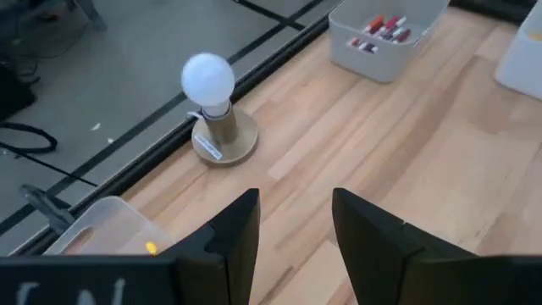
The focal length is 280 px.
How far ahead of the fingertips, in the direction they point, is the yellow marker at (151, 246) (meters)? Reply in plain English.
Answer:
The gripper's remaining advance to be level with the yellow marker at (151, 246) is 0.185 meters.
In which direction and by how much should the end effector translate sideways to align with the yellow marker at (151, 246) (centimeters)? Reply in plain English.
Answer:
The off-center distance of the yellow marker at (151, 246) from the gripper centerline is 16.3 centimeters left.
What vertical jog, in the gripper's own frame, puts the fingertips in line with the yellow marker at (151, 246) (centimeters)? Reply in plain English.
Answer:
The gripper's vertical error to the yellow marker at (151, 246), expressed in its own frame, is 16.8 centimeters down.
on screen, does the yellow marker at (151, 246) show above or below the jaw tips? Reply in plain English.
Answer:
In the image, the yellow marker at (151, 246) is below the jaw tips.
